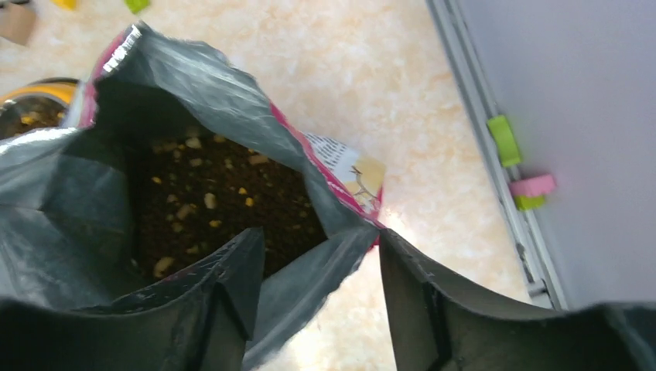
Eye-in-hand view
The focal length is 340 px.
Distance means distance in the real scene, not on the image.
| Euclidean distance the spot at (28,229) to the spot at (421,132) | 42.8 cm. |
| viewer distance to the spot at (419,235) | 45.9 cm. |
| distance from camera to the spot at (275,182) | 37.6 cm. |
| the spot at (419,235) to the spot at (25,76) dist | 62.8 cm. |
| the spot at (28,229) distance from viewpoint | 18.4 cm. |
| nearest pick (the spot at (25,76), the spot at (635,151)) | The spot at (635,151). |
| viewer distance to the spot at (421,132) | 47.3 cm. |
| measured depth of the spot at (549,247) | 46.8 cm. |
